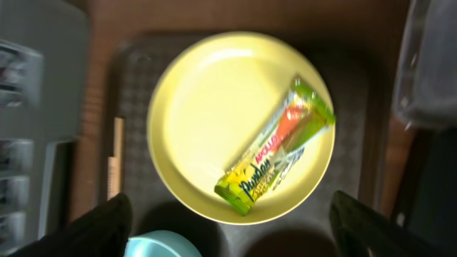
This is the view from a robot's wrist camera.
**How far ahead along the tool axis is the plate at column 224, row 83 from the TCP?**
6.8 inches.

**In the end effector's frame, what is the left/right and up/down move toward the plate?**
0.1 inches left, 0.5 inches up.

